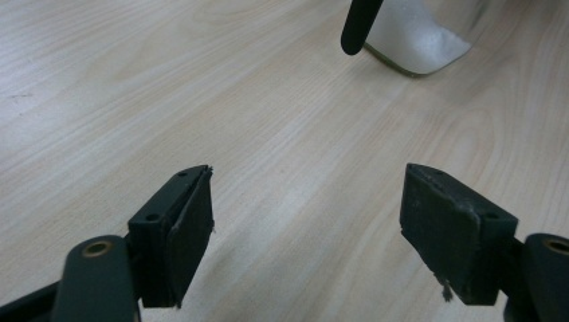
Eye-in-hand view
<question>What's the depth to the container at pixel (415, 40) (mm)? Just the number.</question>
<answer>208</answer>
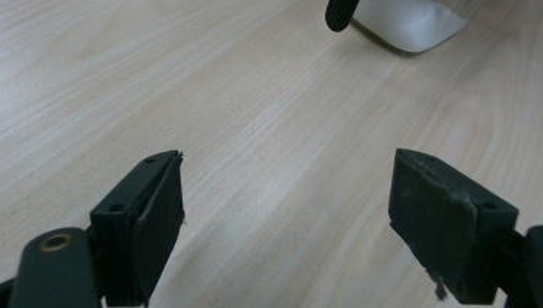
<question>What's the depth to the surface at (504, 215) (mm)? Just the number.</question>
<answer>65</answer>
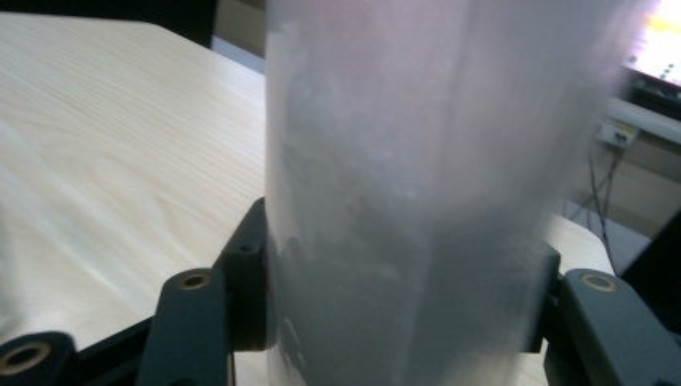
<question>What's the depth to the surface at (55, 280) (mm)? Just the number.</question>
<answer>180</answer>
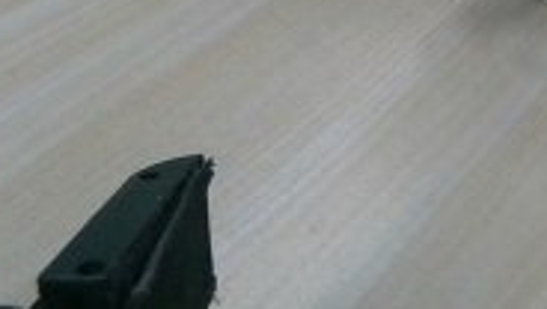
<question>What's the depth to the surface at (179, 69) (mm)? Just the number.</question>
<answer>182</answer>
